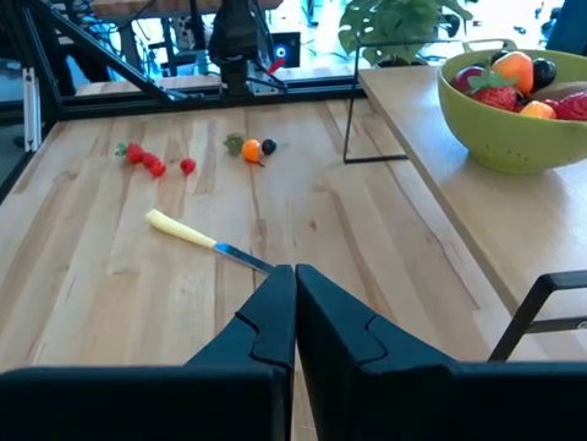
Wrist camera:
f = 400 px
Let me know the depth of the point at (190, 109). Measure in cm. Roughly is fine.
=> 77
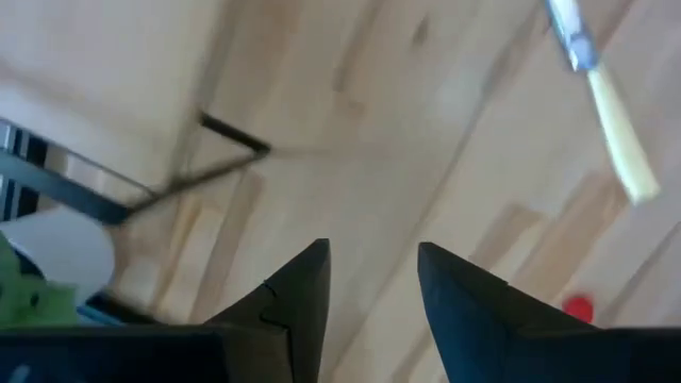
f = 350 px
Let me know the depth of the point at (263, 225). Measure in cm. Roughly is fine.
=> 32
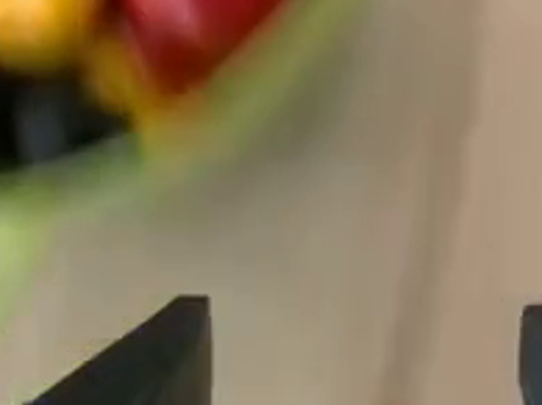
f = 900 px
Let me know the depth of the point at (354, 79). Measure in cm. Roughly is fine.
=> 38
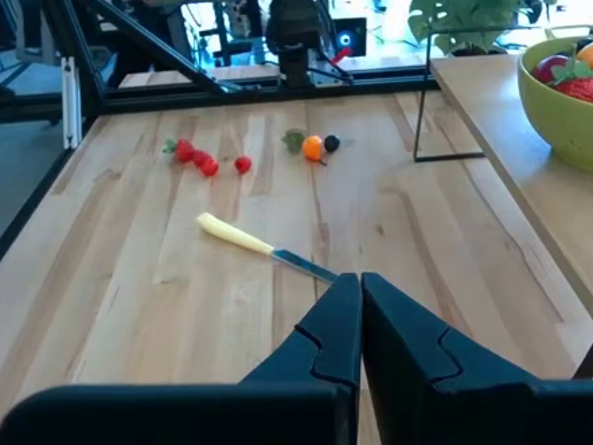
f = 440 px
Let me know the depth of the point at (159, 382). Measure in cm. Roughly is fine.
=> 38
